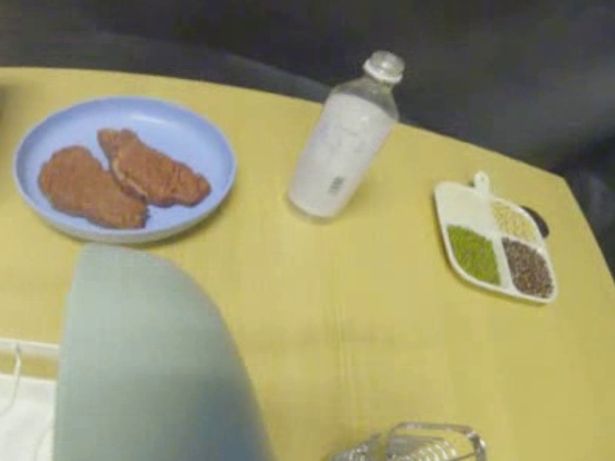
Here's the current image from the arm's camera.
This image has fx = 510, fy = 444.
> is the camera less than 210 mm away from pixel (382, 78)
No
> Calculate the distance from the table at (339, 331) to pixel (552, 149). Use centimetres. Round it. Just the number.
69
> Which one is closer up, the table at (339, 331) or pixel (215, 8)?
table at (339, 331)
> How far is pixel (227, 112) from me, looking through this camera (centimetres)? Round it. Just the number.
61
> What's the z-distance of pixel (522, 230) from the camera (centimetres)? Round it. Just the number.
64
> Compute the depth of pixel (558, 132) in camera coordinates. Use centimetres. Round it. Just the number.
85
